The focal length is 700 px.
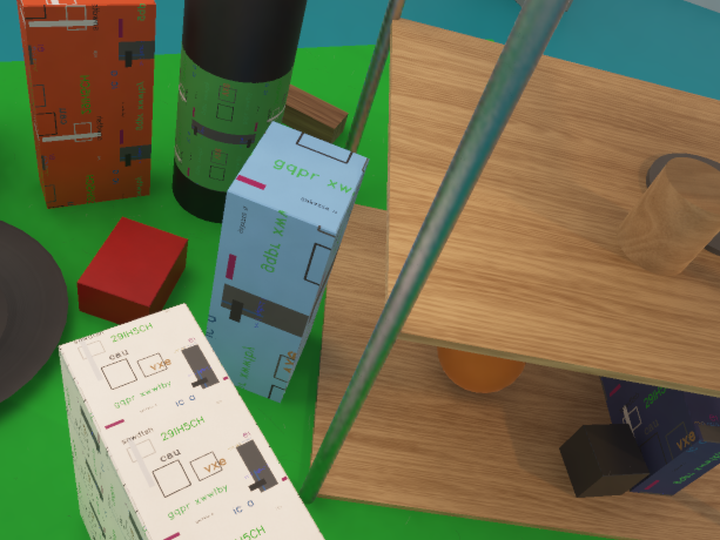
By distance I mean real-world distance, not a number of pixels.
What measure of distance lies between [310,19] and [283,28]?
73.16 inches

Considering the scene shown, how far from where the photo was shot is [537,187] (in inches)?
17.54

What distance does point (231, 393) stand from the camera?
310 mm

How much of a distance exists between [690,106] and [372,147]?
320mm

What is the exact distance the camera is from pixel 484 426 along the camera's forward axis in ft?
1.840

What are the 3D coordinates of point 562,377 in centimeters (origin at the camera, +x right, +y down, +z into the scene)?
(17.7, 9.4, 61.4)

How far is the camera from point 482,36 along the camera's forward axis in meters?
2.454

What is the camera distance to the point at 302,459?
511 mm

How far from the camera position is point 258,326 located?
0.473 m

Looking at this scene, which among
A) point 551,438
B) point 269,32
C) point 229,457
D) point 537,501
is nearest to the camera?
point 229,457

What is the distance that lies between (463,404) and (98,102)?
373mm

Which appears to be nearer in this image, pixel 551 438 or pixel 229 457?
pixel 229 457

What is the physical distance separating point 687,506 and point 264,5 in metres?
0.501

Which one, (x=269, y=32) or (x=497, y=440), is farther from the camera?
(x=497, y=440)

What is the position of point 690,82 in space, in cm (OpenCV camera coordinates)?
(123.8, -70.3, 262.7)

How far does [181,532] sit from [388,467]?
269 mm

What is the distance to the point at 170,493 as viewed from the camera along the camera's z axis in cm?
27.5

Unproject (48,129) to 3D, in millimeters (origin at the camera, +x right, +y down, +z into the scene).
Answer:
(-239, -108, 538)

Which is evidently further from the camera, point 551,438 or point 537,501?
point 551,438

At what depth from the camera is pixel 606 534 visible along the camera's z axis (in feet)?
1.727

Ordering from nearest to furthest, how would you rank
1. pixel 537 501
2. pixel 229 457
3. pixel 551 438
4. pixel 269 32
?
pixel 229 457
pixel 269 32
pixel 537 501
pixel 551 438

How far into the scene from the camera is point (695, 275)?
429 millimetres

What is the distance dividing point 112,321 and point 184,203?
0.138 meters
